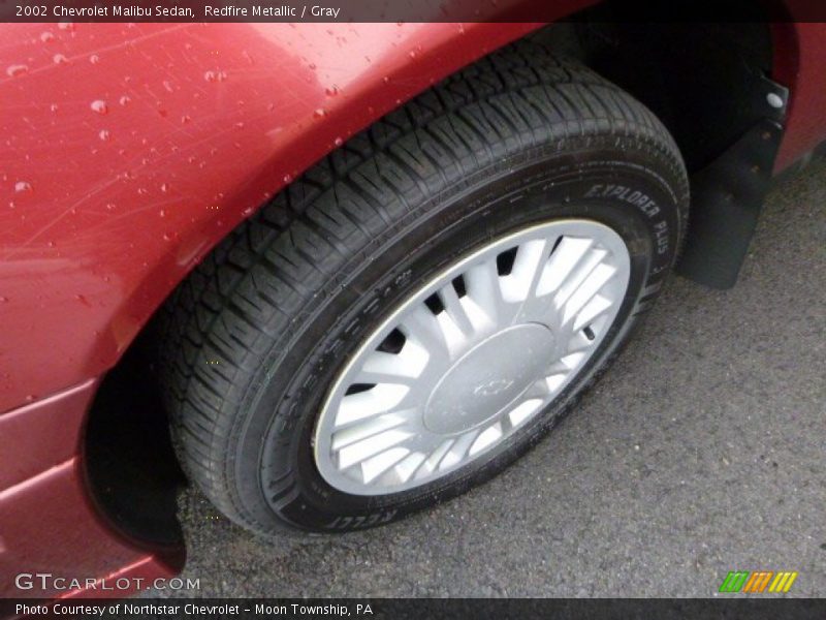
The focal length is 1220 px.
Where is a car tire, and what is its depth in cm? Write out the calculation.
Position in the image: (386, 269)
Edges: (192, 475), (646, 112)
Apparent size = √((646 - 192)² + (475 - 112)²) = 581 px
Actual size ≈ 55.9 cm
Distance from the camera = focal length · actual size / apparent size = 1220 · 55.9 / 581 = 117.4 cm
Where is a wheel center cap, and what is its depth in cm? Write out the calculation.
Position in the image: (488, 378)
Edges: (425, 426), (549, 331)
Apparent size = √((549 - 425)² + (426 - 331)²) = 156 px
Actual size ≈ 16.9 cm
Distance from the camera = focal length · actual size / apparent size = 1220 · 16.9 / 156 = 132.2 cm
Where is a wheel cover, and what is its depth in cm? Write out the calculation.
Position in the image: (471, 355)
Edges: (325, 476), (620, 238)
Apparent size = √((620 - 325)² + (476 - 238)²) = 379 px
Actual size ≈ 40.0 cm
Distance from the camera = focal length · actual size / apparent size = 1220 · 40.0 / 379 = 128.8 cm
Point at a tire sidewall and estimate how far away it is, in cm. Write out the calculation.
Position in the image: (408, 267)
Edges: (234, 490), (656, 149)
Apparent size = √((656 - 234)² + (490 - 149)²) = 543 px
Actual size ≈ 52.6 cm
Distance from the camera = focal length · actual size / apparent size = 1220 · 52.6 / 543 = 118.2 cm
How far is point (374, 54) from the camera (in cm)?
98.8
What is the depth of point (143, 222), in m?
0.993
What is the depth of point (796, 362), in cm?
159.0
